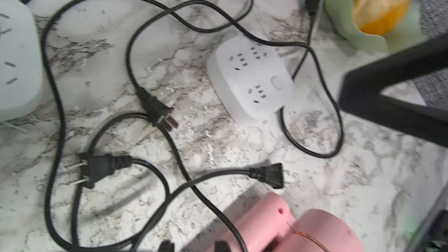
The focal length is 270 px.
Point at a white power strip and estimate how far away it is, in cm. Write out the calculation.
Location: (251, 80)
Edge pixels: (228, 40), (271, 114)
Span in the image = √((271 - 228)² + (114 - 40)²) = 86 px
Real span ≈ 9.5 cm
Distance = focal length · real span / span in the image = 270 · 9.5 / 86 = 29.8 cm
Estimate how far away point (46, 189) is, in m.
0.217
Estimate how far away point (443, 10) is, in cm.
53.2
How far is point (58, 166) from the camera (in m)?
0.228
